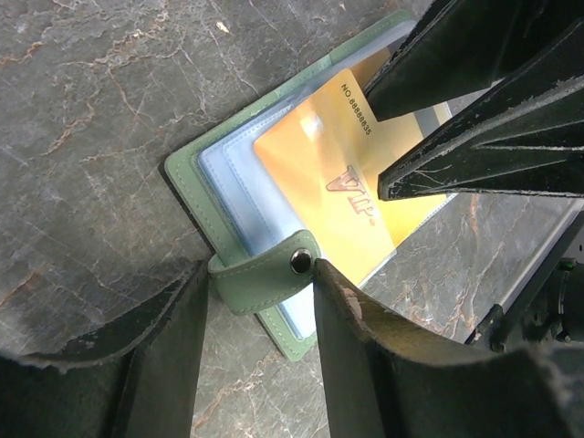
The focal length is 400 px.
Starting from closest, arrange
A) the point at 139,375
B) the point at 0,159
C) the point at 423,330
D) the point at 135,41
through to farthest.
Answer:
the point at 139,375 < the point at 423,330 < the point at 0,159 < the point at 135,41

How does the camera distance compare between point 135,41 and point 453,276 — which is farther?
point 453,276

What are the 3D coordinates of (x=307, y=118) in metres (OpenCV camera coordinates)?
(0.006, -0.042, 0.167)

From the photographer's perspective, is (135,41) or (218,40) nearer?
(135,41)

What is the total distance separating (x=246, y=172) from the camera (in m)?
0.152

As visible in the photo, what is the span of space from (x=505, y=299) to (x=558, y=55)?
0.749ft

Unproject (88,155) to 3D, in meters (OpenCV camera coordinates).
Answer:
(-0.068, -0.021, 0.126)

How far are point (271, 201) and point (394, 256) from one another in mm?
94

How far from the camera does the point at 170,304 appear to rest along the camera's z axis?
0.097 meters

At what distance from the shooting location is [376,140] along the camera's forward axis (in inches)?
7.31

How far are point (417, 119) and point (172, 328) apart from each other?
16.3 centimetres

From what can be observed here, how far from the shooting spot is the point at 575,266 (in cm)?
32.8

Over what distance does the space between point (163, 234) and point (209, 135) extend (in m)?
0.042

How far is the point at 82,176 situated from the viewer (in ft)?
0.410

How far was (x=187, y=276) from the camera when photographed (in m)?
0.121

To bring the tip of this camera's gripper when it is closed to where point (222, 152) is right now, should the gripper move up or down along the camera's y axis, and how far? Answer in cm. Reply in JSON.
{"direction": "up", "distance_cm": 4.4}

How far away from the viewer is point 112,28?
0.429ft

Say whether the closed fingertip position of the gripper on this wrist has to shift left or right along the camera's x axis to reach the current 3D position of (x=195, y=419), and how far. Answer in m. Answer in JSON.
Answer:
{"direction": "left", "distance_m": 0.025}

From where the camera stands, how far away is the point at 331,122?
0.173 meters

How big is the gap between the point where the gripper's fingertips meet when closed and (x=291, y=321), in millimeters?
35

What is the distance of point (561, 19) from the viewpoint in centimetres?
15.4

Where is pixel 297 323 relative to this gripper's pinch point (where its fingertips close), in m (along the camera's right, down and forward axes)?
(0.014, 0.026, 0.022)

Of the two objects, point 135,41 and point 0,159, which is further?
point 135,41

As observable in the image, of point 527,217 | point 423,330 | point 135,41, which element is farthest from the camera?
point 527,217

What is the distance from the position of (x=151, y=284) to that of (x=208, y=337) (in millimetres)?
32

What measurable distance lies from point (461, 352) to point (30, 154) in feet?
0.415

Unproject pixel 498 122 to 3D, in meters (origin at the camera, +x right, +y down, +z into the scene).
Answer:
(0.064, -0.030, 0.127)
